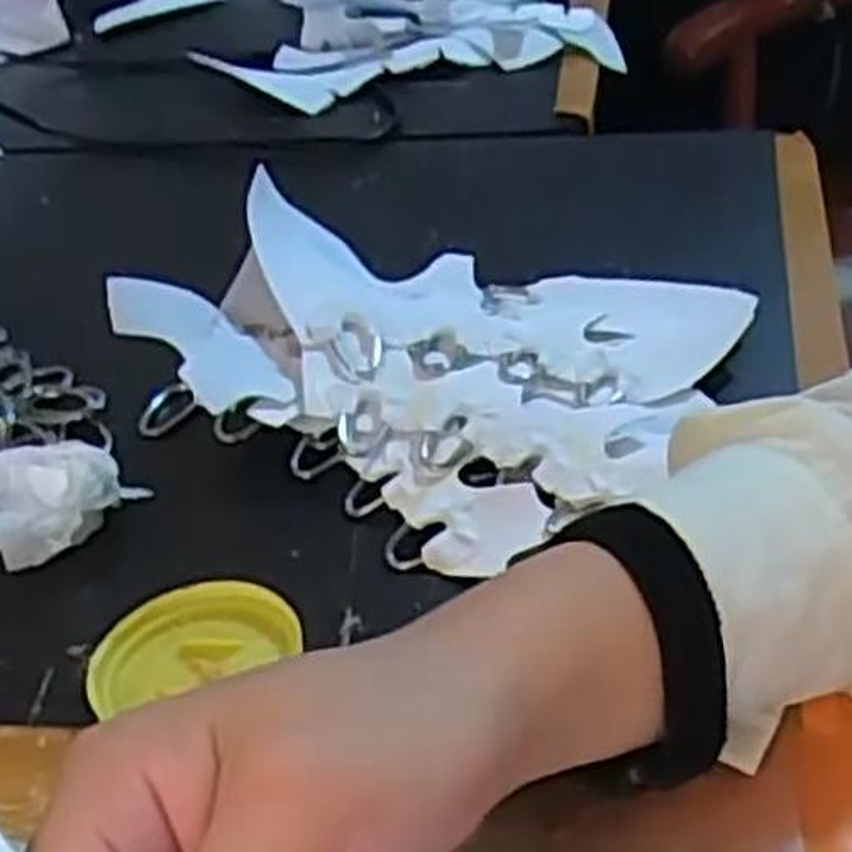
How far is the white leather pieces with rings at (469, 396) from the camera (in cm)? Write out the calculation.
Edge pixels: (107, 306), (668, 454)
Real size ≈ 23.1 cm
Apparent size = √((668 − 107)² + (454 − 306)²) = 580 px
Focal length ≈ 1180 px
Depth = focal length × real size / apparent size = 1180 × 23.1 / 580 = 47.0 cm
